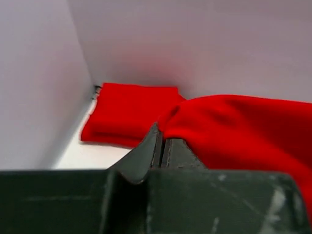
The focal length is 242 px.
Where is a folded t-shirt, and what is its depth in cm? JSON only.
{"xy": [128, 113], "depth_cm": 66.9}
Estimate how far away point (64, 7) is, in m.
0.624
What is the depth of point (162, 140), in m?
0.113
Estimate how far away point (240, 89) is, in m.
0.743
